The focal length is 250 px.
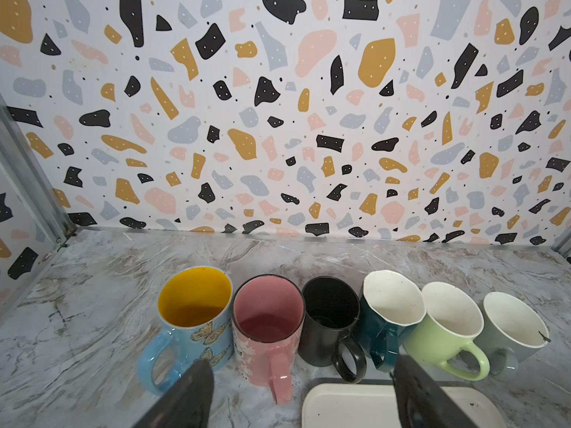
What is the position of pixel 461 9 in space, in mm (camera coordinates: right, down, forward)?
(262, -281, 371)

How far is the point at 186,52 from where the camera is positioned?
0.40 m

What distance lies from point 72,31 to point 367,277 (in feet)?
1.68

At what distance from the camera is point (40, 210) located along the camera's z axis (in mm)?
509

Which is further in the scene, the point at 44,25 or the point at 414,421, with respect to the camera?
the point at 44,25

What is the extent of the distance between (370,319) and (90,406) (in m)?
0.36

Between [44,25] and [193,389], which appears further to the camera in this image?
[44,25]

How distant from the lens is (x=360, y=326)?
0.34 m

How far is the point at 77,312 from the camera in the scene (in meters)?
0.41

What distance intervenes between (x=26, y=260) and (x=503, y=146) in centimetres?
93.6

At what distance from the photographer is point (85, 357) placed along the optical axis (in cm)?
35.5

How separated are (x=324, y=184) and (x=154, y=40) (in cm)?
34.7

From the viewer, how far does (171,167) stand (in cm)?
50.1

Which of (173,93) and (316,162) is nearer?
(173,93)

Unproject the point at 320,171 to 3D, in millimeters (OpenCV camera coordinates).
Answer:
(73, -78, 514)

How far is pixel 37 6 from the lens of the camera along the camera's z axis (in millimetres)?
369

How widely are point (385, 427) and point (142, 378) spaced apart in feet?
0.96

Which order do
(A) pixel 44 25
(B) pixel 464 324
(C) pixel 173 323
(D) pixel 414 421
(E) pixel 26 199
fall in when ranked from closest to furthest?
(D) pixel 414 421
(C) pixel 173 323
(B) pixel 464 324
(A) pixel 44 25
(E) pixel 26 199

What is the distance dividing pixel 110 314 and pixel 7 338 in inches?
4.72

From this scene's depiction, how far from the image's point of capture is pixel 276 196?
0.54 meters

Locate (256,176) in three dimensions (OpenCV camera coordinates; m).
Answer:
(-0.055, -0.068, 0.516)

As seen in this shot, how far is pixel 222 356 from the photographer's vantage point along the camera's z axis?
33.0 cm

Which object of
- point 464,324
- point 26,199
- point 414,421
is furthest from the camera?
point 26,199
